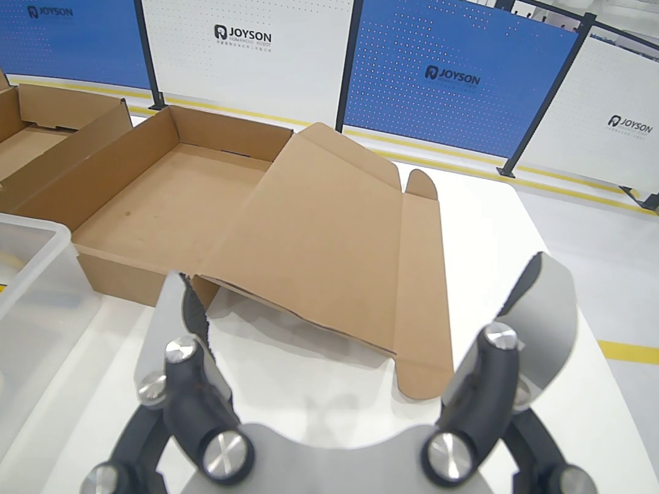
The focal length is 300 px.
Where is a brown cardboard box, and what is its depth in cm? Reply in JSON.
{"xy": [307, 222], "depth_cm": 35.1}
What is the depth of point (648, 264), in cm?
186.3
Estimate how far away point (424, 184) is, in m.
0.510
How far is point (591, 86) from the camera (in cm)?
196.6
